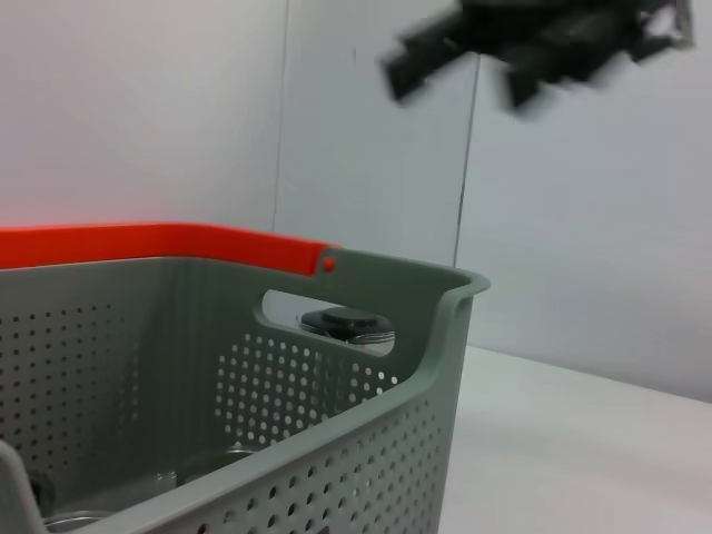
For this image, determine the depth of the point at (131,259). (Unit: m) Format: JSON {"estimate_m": 0.45}
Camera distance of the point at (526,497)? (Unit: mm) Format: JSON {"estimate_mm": 519}
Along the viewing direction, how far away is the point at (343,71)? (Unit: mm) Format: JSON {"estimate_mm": 637}
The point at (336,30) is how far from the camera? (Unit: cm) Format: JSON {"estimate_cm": 62}
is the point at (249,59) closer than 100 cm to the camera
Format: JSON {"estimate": true}
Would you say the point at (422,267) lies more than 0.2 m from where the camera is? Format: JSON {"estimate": true}
